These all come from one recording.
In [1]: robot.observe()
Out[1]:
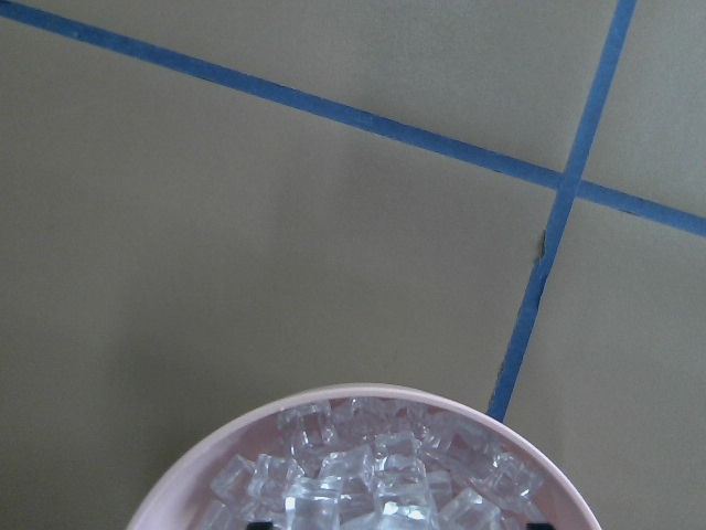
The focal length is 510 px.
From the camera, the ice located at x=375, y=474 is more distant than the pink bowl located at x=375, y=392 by 3.8 centimetres.
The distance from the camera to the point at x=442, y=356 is 28.9 centimetres.
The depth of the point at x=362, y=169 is 28.8 centimetres.
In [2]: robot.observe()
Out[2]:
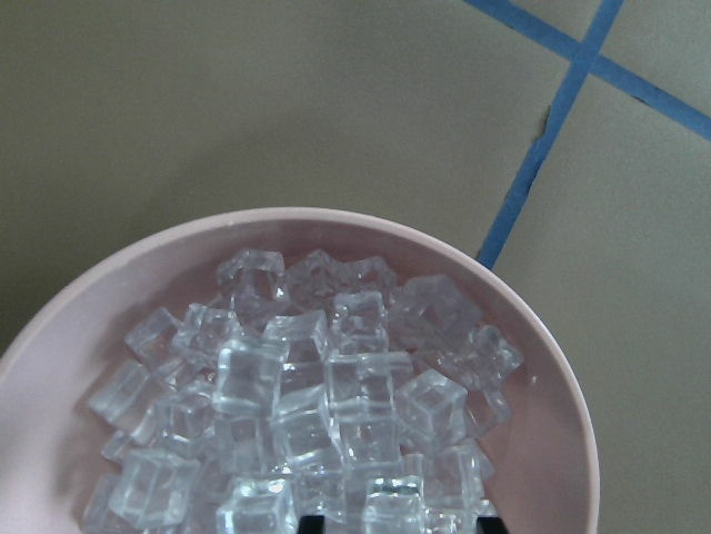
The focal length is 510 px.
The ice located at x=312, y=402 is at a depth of 19.4 centimetres.
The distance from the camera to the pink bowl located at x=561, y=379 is 16.6 centimetres.
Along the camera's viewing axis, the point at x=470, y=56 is 24.5 centimetres out.
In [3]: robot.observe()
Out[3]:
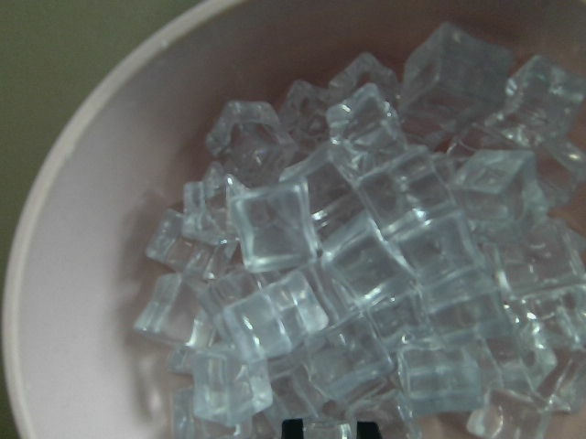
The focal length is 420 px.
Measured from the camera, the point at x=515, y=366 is 14.5 centimetres away.
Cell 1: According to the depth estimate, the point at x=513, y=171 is 28.8 centimetres from the camera.
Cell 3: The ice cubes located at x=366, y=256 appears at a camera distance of 13.8 centimetres.
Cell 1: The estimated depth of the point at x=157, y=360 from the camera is 28.8 centimetres.
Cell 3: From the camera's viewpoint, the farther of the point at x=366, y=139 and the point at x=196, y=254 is the point at x=196, y=254.
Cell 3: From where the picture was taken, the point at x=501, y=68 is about 12.2 centimetres away.
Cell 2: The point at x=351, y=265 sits 20.5 centimetres from the camera.
